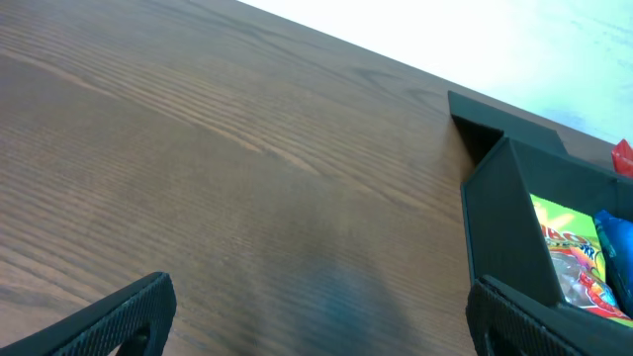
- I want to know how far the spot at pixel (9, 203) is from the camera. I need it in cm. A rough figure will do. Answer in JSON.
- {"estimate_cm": 22}
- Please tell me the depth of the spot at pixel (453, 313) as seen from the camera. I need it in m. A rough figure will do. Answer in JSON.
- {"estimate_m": 0.26}
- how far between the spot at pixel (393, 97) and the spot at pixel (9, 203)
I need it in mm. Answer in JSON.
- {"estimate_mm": 436}
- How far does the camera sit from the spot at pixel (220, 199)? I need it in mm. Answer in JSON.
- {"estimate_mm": 274}
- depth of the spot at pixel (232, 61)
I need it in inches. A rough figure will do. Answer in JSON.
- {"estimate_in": 17}
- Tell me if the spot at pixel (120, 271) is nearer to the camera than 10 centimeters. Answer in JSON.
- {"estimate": false}
